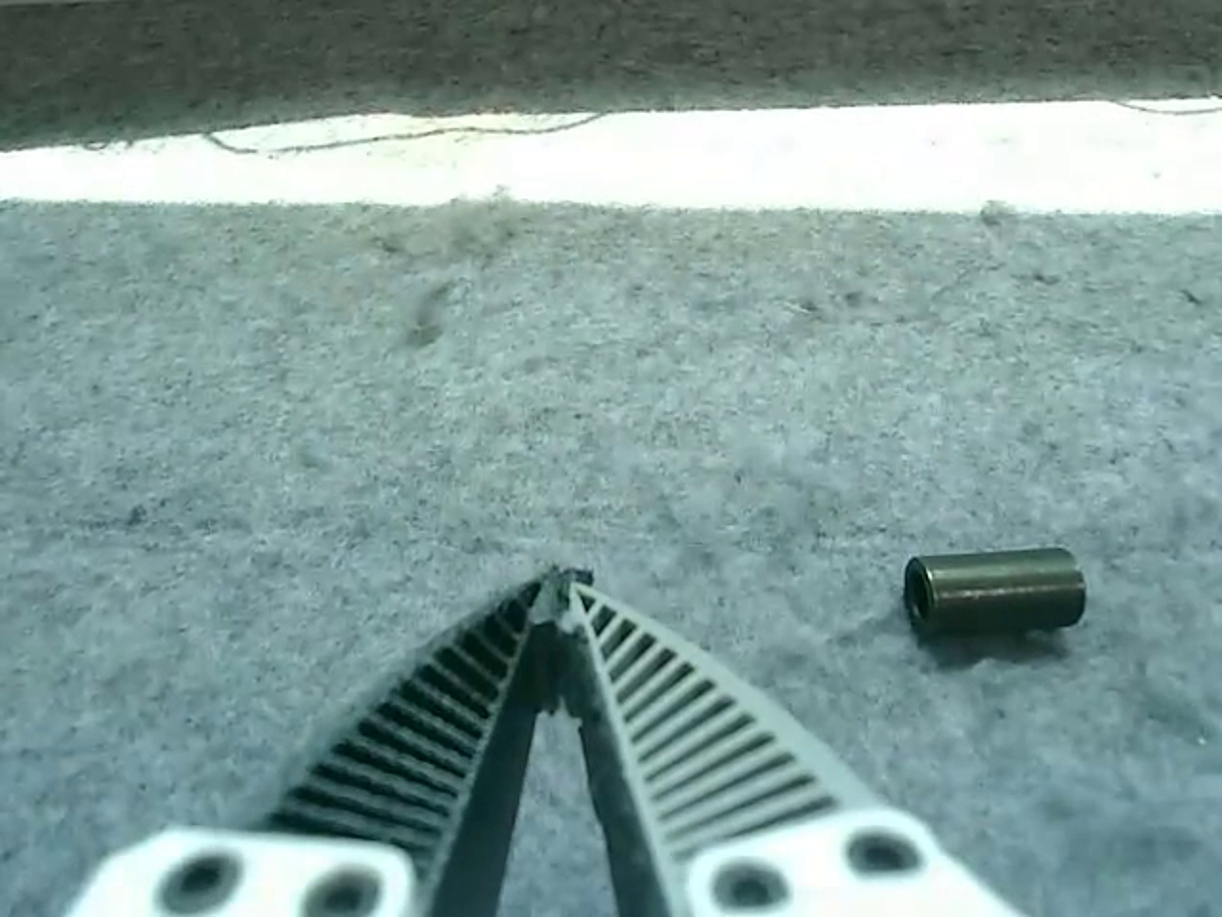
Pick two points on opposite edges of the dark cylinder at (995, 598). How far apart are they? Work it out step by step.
Actual size ≈ 1.8 cm
Edge pixels: (992, 553), (998, 633)
Apparent size = √((998 - 992)² + (633 - 553)²) = 80 px
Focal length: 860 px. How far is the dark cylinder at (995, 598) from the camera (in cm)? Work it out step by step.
Depth = focal length × actual size / apparent size = 860 × 1.8 / 80 = 19.4 cm
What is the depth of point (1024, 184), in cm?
29.8
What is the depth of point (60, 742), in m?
0.198
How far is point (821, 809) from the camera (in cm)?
8.2
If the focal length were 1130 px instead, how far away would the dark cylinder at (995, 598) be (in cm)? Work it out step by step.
Depth = focal length × actual size / apparent size = 1130 × 1.8 / 80 = 25.4 cm
